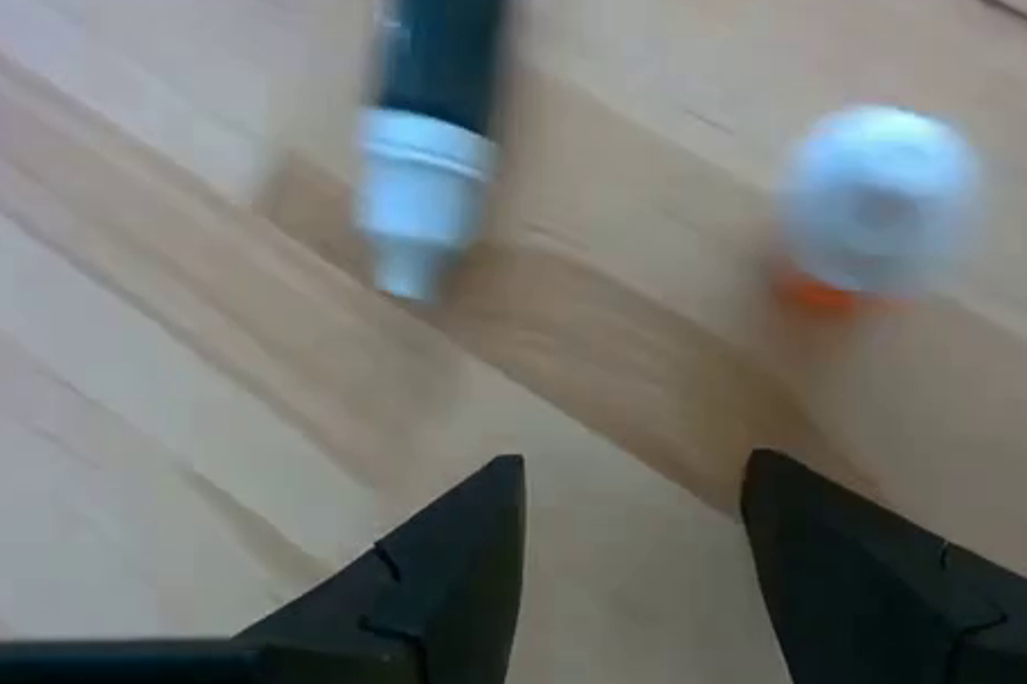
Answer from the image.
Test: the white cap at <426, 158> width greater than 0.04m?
no

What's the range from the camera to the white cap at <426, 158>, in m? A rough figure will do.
0.10m

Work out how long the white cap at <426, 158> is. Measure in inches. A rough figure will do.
1in

